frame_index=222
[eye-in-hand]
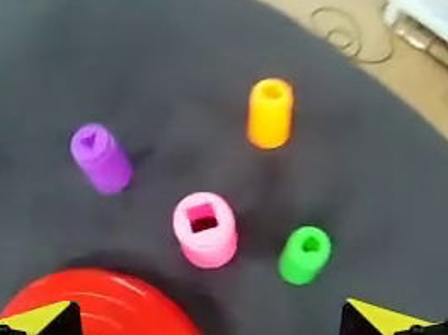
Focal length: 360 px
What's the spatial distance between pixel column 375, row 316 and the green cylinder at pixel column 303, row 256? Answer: Close to 117 millimetres.
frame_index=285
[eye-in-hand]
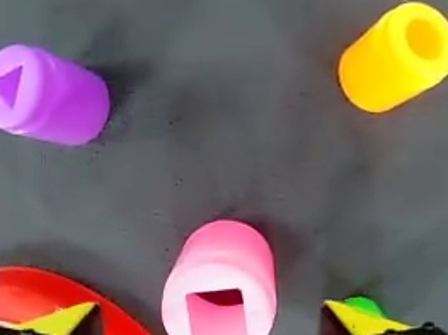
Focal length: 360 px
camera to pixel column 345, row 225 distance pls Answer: Somewhere near 144 millimetres.
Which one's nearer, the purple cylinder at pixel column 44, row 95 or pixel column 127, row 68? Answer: The purple cylinder at pixel column 44, row 95 is closest.
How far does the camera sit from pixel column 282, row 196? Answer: 146 millimetres.
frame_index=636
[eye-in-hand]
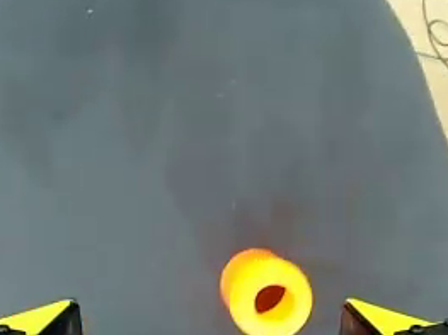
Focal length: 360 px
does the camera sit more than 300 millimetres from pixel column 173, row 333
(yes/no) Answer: no
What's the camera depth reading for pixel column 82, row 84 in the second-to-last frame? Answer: Estimated at 130 millimetres.
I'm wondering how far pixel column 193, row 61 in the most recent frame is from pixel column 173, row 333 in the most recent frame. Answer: Straight line: 133 millimetres.
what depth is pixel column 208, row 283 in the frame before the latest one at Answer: Roughly 99 millimetres.
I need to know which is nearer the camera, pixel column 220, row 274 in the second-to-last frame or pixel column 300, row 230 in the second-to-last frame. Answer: The nearer one is pixel column 220, row 274 in the second-to-last frame.
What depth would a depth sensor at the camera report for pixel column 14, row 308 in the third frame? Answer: The camera is 154 millimetres from pixel column 14, row 308 in the third frame.
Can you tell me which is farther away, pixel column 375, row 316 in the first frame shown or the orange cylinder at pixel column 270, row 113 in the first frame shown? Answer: The orange cylinder at pixel column 270, row 113 in the first frame shown is more distant.
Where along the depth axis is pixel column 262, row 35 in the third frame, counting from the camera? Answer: About 179 millimetres from the camera.
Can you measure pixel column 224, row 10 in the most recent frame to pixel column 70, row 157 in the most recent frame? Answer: About 110 millimetres, straight-line.
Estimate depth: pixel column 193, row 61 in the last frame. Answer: It's 176 millimetres away.
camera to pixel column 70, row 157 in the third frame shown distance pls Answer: 168 millimetres, roughly.
